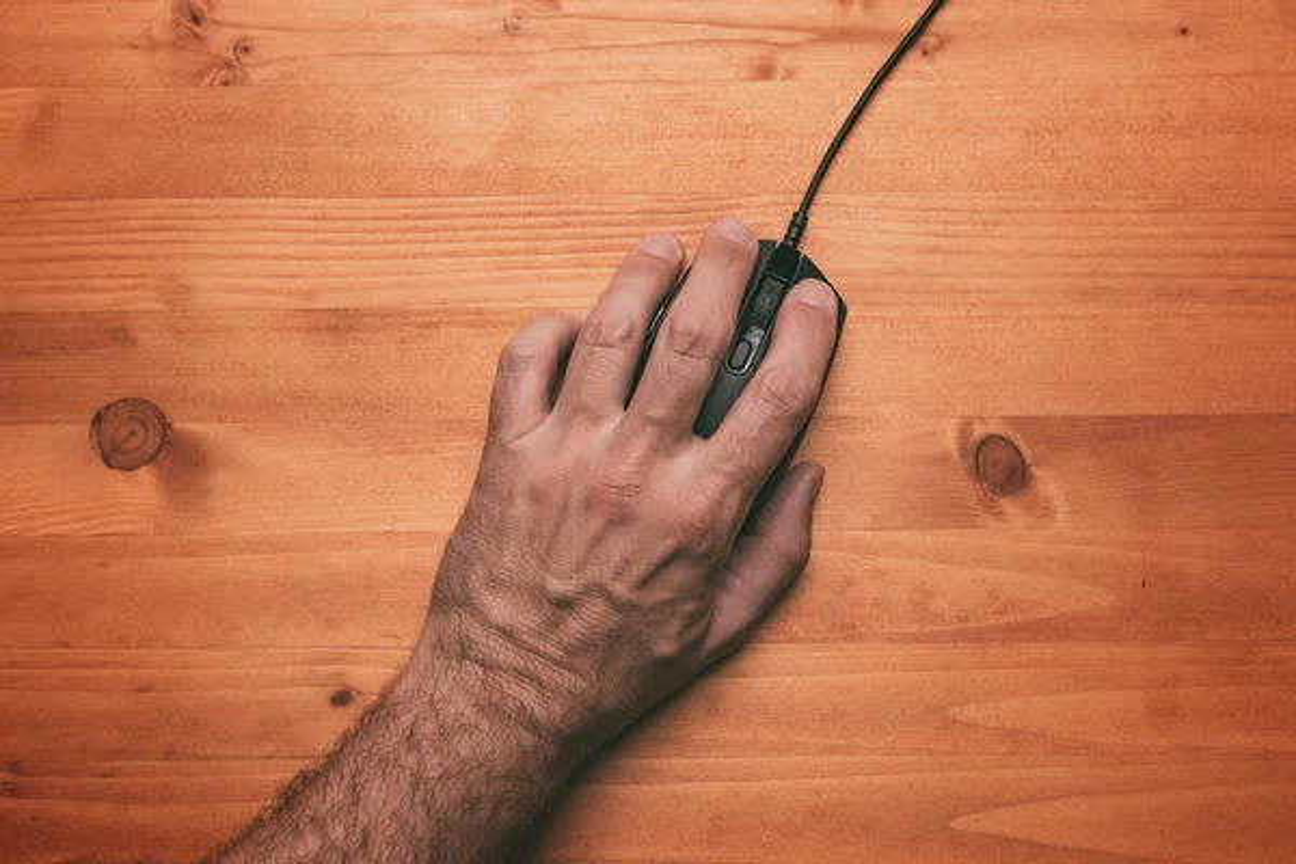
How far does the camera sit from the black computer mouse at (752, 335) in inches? 17.5 inches
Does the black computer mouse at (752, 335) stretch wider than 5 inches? no
